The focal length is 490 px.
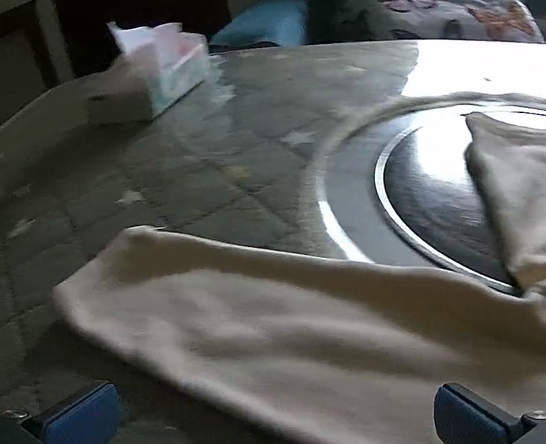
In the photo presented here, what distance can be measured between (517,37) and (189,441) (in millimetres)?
1606

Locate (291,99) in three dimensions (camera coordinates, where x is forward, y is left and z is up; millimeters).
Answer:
(454, -17, 116)

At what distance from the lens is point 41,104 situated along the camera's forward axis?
24.22 inches

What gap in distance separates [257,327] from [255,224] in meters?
0.09

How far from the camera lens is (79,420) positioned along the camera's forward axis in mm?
112

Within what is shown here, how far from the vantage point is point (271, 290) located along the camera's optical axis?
0.757ft

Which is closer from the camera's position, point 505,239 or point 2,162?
point 505,239

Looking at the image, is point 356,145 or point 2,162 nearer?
point 356,145

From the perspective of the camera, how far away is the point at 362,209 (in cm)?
29.3

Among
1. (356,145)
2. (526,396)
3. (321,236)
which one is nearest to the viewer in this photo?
(526,396)

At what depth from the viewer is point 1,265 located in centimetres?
30.0

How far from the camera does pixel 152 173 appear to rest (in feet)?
1.21

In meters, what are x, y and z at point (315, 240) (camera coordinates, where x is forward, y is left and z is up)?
(0.270, -0.024, -0.010)

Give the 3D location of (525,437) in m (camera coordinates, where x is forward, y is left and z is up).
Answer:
(0.082, -0.051, -0.042)

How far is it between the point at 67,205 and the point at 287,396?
249 millimetres

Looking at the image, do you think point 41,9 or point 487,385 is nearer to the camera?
point 487,385

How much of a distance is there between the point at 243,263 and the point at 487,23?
1486 mm

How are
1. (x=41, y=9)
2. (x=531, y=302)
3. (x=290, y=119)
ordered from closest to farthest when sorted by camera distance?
(x=531, y=302) → (x=290, y=119) → (x=41, y=9)

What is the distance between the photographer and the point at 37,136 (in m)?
0.50

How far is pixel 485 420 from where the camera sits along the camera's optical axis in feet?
0.34

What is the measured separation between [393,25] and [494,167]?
128.8 cm

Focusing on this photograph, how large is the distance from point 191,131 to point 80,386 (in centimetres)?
27.0

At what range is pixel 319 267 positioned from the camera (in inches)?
9.18
